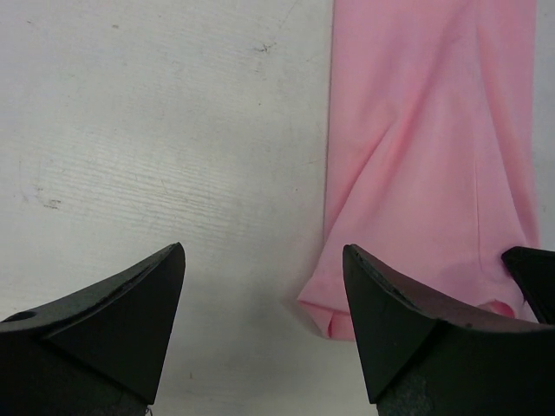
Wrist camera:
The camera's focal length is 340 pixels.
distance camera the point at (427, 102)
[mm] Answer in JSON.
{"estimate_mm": 278}
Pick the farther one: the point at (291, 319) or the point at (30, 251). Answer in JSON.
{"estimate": "point at (291, 319)"}
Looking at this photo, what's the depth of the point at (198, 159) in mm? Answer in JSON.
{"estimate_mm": 242}
